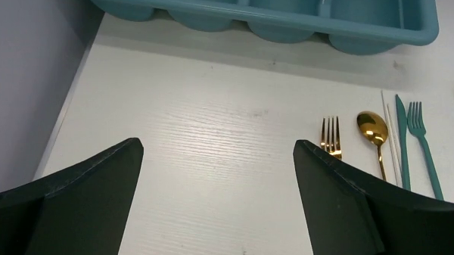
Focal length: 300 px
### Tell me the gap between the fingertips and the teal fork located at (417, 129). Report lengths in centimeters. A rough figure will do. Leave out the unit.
37

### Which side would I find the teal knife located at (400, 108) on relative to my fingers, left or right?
right

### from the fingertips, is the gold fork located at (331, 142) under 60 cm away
Yes.

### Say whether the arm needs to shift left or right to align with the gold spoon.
right

